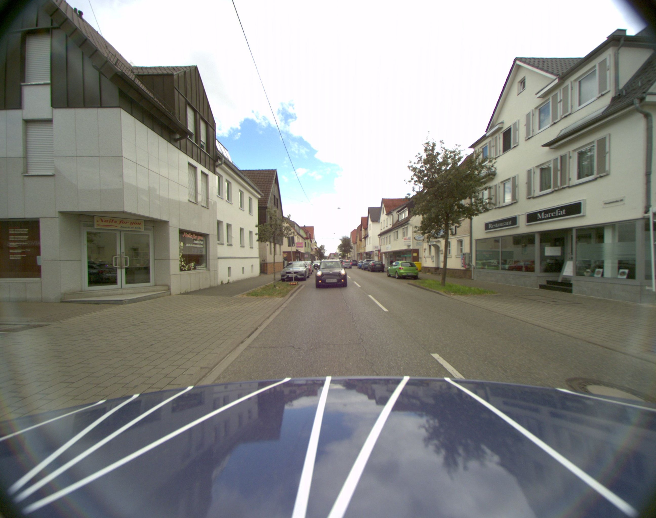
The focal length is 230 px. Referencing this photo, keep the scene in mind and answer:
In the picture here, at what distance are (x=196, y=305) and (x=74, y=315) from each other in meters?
2.94

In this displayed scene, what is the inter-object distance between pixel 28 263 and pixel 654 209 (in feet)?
64.7

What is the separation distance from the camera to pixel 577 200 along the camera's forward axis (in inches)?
345

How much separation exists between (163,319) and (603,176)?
14787 millimetres

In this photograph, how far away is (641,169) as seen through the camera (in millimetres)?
6975

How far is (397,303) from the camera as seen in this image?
28.6 feet

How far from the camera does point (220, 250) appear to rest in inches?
532

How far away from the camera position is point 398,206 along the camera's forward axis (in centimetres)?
3832

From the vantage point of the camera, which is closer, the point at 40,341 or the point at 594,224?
the point at 40,341

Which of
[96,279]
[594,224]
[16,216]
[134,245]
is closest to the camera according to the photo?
[16,216]

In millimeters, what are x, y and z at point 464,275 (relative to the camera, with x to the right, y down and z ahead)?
(9349, 985, 15965)

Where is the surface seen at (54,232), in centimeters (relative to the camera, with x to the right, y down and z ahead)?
(-847, -89, 711)

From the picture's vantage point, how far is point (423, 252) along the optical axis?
75.7ft

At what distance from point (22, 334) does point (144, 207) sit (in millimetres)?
4580

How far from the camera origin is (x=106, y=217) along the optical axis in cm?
734

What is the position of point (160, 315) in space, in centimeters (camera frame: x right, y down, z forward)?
(-490, 157, 670)

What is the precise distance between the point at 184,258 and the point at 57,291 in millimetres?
4153

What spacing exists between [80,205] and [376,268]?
25316 millimetres

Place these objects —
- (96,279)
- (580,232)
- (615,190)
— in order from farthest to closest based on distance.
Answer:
(96,279), (580,232), (615,190)

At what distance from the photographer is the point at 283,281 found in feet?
56.7

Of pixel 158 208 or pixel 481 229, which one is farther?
pixel 481 229

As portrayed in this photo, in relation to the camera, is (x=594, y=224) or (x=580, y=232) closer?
(x=594, y=224)

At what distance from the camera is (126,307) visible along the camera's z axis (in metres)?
7.26
